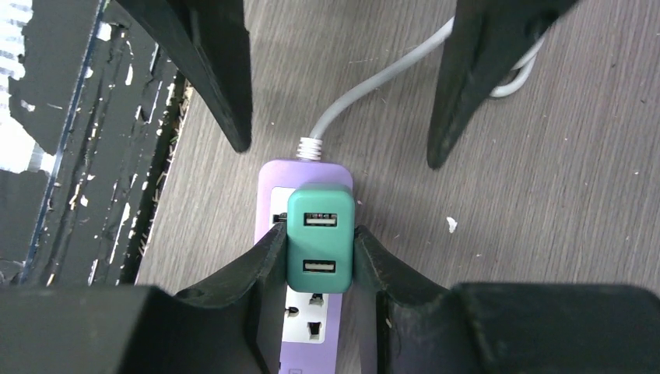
Prompt: What's the distance from my viewpoint to the spot at (85, 239)? Report lengths in cm. A rough figure will do.
Response: 22

Prompt: ok so the spot at (427, 47) and the spot at (493, 47), which one is further away from the camera in this shot
Response: spot at (427, 47)

Prompt: Of the spot at (300, 226) and the spot at (264, 136), which has the smaller depth?
Response: spot at (300, 226)

Prompt: Depth estimate for the spot at (191, 107), please. Report lengths in cm. A rough figure will do.
Response: 22

Prompt: what depth is the spot at (48, 206) at
Report lengths in cm. A rough figure will do.
Response: 22

Prompt: Report the point-to-point distance between the spot at (85, 239) and the spot at (427, 47). Report lengths in cm. A rough figure will do.
Response: 26

